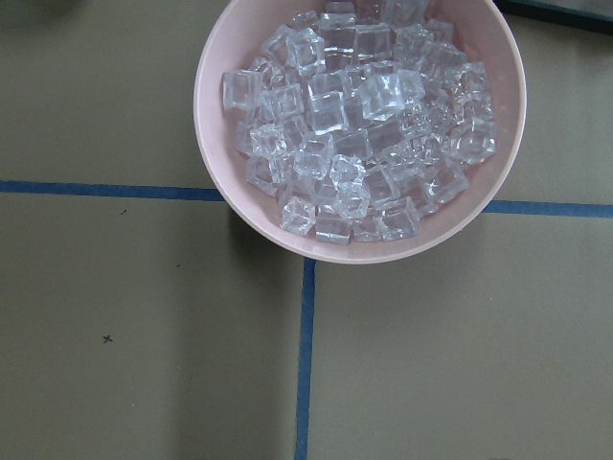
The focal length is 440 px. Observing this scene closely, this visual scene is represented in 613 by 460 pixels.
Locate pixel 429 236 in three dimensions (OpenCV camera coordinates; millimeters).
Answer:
(77, 5, 281)

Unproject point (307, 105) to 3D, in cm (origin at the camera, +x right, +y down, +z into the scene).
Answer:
(0.0, -8.6, 30.9)

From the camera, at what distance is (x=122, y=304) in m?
0.374

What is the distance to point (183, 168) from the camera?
377mm

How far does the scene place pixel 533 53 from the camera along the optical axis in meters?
0.364

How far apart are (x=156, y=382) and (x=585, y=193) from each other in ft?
1.257

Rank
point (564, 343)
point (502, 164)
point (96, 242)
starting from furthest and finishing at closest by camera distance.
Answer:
1. point (96, 242)
2. point (564, 343)
3. point (502, 164)

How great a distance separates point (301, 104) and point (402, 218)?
0.350ft

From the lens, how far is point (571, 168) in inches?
14.06

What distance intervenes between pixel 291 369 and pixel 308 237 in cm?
12.2

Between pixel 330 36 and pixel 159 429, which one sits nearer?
pixel 330 36

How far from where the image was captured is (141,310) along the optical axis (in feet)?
1.222

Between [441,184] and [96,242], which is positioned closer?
[441,184]

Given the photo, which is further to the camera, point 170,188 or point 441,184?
point 170,188

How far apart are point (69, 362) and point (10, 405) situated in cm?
6.4

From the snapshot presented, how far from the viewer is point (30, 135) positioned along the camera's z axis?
386mm

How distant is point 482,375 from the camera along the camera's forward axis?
0.353 meters

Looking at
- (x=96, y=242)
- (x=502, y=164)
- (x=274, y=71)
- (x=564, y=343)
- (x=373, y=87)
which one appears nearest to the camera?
(x=502, y=164)

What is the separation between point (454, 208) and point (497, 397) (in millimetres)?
167

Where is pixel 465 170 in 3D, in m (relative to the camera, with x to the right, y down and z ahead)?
(0.107, -0.040, 0.302)

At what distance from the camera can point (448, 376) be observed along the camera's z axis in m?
0.355

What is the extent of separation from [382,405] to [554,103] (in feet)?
0.925

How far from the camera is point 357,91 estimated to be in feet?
0.991
